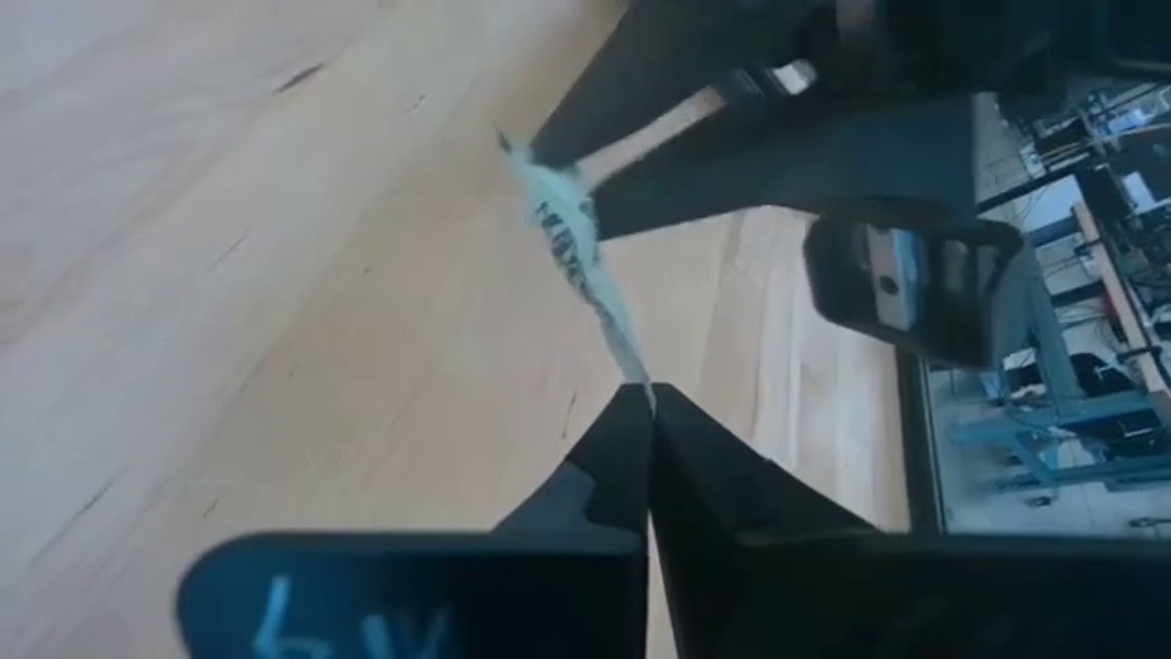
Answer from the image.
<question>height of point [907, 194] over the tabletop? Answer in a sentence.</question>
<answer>Point [907, 194] is 16.4 centimetres above the tabletop.</answer>
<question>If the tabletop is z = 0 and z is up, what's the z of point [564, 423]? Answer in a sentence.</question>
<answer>Measured up from the tabletop, point [564, 423] is at 0.0 centimetres.</answer>
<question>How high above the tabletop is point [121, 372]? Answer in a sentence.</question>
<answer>Relative to the tabletop, the height of point [121, 372] is 0.0 centimetres.</answer>
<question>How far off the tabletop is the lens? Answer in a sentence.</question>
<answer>The camera is 19.6 centimetres above the tabletop.</answer>
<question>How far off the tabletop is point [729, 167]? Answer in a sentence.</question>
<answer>Relative to the tabletop, the height of point [729, 167] is 14.7 centimetres.</answer>
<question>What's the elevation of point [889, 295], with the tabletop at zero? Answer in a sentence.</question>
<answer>Point [889, 295] is 14.0 centimetres above the tabletop.</answer>
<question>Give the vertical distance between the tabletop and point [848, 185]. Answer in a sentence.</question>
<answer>Relative to the tabletop, the height of point [848, 185] is 15.8 centimetres.</answer>
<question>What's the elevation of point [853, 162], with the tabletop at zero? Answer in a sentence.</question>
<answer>Measured up from the tabletop, point [853, 162] is at 16.1 centimetres.</answer>
